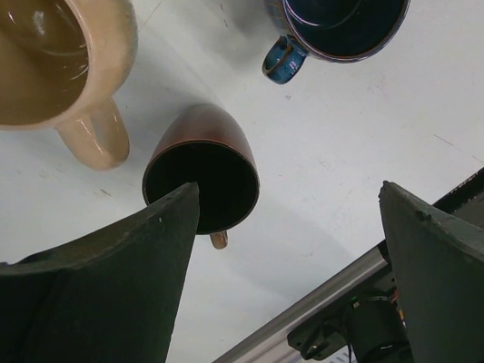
1. Suppose I mirror this picture across its vertical axis. Would the tan mug located at (45, 27) then appear on the right or left?
a. left
b. right
b
2. Pulling the tan mug located at (45, 27) toward the side edge of the photo it's farthest from: right or left?
a. right
b. left
a
